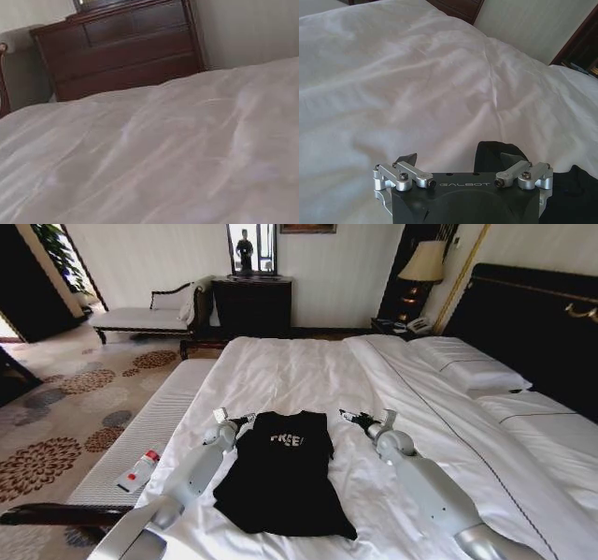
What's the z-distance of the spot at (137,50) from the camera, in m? 2.92 m
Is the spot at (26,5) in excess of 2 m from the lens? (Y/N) Y
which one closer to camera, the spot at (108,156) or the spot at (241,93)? the spot at (108,156)
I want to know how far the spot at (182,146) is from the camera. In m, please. 0.78 m
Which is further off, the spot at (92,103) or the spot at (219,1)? the spot at (219,1)
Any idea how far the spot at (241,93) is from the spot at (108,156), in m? 0.40 m
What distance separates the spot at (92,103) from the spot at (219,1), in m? 2.16 m
